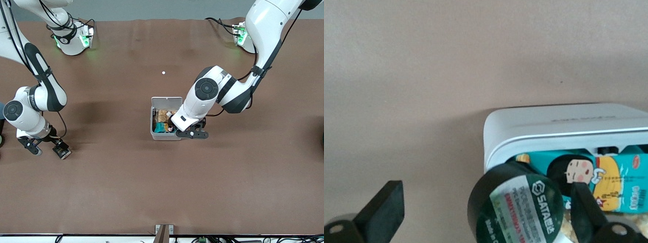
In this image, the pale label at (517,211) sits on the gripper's right.
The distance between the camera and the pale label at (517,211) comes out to 0.146 meters.
